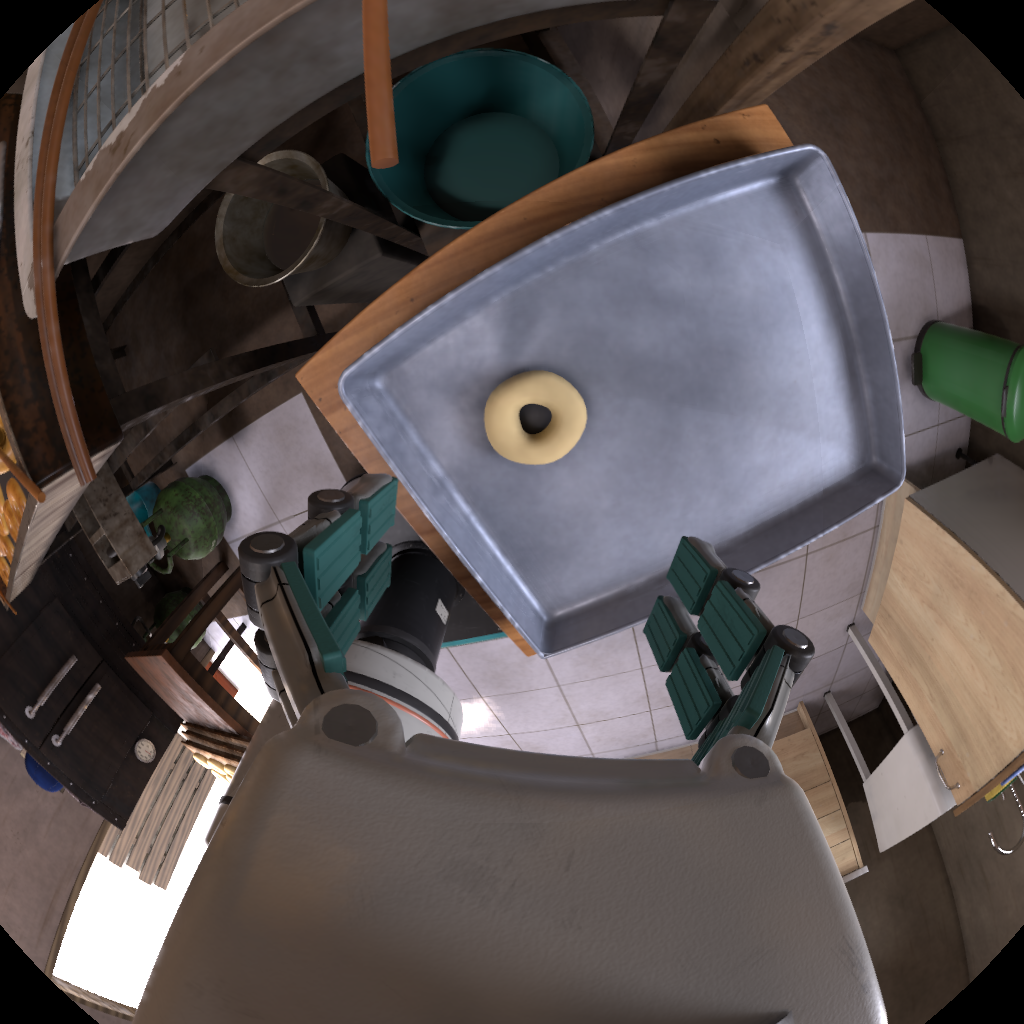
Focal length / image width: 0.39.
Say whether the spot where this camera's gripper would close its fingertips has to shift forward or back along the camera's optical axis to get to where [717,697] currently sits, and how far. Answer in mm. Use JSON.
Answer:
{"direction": "back", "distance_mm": 46}

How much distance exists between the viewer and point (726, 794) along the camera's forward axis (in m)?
0.040

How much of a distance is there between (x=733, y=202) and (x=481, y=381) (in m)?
0.245

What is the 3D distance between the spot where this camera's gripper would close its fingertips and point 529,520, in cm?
19.4

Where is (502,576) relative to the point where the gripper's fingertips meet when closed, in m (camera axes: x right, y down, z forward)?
(-0.016, 0.037, 0.208)

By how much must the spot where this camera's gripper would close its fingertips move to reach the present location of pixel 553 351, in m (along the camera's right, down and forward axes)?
(0.023, -0.138, 0.124)

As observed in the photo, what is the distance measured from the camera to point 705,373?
267 millimetres

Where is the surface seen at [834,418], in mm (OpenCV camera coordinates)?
(290, -84, 267)

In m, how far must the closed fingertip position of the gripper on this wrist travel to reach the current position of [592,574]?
0.231

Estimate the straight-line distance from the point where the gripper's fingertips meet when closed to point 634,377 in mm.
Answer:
195

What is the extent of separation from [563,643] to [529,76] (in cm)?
66.1

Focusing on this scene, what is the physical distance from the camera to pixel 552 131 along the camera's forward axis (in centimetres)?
36.1

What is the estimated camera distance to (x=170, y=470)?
1.003m

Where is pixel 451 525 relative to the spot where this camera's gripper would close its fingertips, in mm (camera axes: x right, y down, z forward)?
(-57, -11, 171)

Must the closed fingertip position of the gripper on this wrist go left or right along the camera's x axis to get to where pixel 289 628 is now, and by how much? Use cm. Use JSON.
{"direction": "left", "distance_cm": 4.9}

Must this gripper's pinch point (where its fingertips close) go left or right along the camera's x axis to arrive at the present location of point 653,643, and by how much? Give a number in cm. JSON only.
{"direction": "right", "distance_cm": 5.0}

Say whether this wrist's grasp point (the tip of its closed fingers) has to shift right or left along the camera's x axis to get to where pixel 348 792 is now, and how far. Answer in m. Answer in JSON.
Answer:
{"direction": "left", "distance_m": 0.026}

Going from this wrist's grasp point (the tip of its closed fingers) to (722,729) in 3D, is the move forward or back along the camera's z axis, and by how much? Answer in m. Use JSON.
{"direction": "back", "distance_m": 0.075}

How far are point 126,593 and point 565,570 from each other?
189.4 cm

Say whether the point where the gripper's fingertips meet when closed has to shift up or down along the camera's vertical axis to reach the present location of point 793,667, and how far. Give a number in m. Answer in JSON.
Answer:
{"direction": "down", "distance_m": 0.019}
